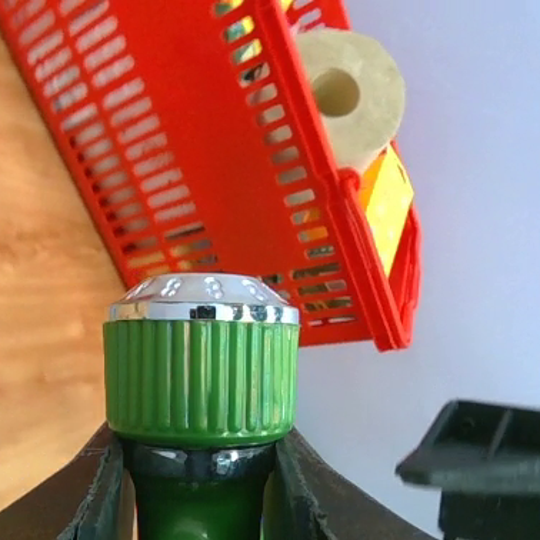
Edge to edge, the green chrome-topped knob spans 3.5 cm.
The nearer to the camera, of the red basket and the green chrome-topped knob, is the green chrome-topped knob.
